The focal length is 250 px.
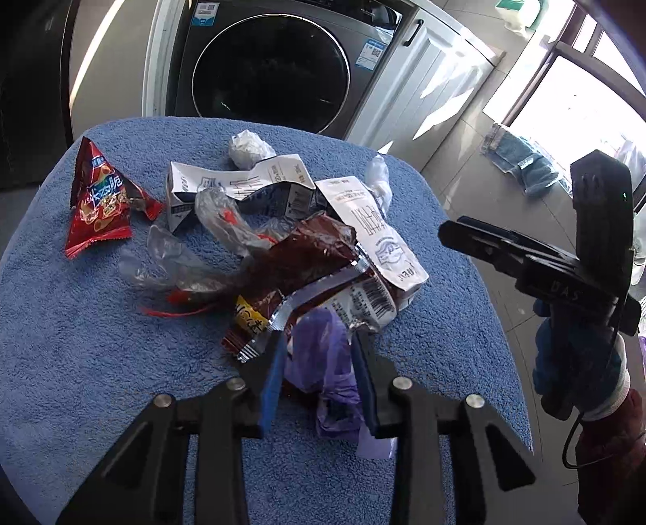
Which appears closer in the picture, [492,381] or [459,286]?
[492,381]

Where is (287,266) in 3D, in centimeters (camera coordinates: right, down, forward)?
(-1.8, -0.3, 13.6)

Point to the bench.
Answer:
(80,364)

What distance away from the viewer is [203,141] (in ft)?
0.835

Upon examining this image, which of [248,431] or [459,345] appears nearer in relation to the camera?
[248,431]

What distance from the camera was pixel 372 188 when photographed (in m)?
0.261

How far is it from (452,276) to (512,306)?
0.550 meters

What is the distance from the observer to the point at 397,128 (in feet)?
2.665

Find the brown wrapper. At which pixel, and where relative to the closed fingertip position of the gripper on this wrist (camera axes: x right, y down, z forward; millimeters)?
(298, 263), offset (-11, -40, 7)

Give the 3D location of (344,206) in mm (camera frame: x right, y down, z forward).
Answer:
(22, -60, 219)

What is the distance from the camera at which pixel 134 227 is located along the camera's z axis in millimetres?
165

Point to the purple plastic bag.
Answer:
[323, 364]

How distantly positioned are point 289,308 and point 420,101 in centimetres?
94.9

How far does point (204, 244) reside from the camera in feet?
0.598

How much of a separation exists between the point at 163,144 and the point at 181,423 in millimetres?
304

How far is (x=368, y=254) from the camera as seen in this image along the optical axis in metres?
0.201

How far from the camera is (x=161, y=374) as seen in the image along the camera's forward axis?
0.392 feet

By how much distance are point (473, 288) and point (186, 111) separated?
2.901 feet

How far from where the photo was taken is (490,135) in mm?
629
